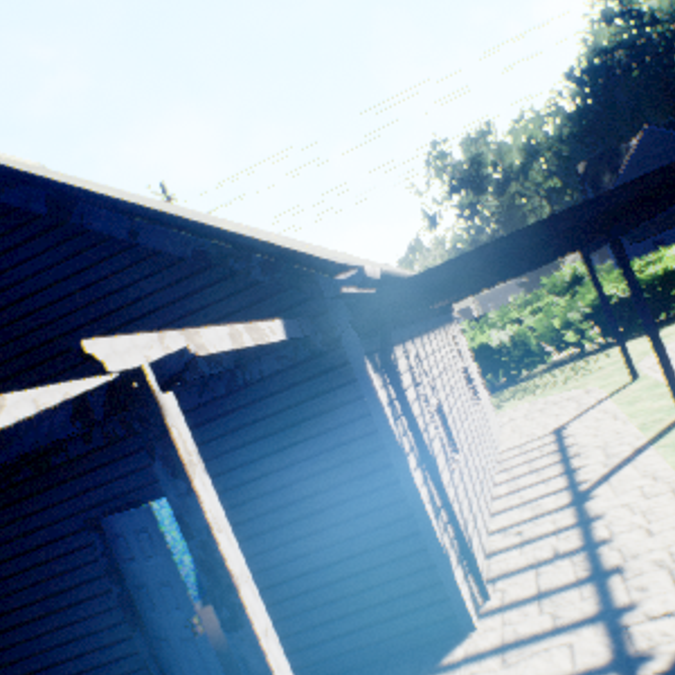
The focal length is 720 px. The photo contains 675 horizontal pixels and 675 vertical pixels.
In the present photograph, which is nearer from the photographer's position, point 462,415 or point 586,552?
point 586,552

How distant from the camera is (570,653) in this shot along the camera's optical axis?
5.22 metres

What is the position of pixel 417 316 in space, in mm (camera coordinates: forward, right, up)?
(10369, 1188, 287)

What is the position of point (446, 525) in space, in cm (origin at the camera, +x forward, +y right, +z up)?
(695, 109, -186)

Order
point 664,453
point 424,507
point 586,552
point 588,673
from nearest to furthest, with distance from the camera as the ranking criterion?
point 588,673 → point 424,507 → point 586,552 → point 664,453

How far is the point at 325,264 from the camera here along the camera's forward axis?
6.01m

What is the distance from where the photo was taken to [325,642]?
6.72 metres

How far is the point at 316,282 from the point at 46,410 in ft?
9.47

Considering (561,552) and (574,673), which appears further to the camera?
(561,552)

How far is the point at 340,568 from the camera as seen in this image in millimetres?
6646

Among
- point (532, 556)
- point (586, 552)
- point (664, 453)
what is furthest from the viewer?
point (664, 453)

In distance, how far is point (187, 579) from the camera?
458 inches

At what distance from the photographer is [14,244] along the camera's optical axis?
7274 mm

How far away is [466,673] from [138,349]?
3.90 metres

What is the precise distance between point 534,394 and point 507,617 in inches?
526

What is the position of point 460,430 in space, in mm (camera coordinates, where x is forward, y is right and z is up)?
(10201, 1792, -1364)

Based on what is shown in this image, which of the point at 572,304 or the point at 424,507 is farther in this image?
the point at 572,304

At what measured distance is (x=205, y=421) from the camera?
6.89 m

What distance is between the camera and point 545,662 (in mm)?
5256

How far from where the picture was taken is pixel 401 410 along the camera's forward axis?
276 inches

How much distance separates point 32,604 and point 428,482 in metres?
4.19

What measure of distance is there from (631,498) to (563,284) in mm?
34796

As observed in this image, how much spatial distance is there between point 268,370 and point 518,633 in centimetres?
318
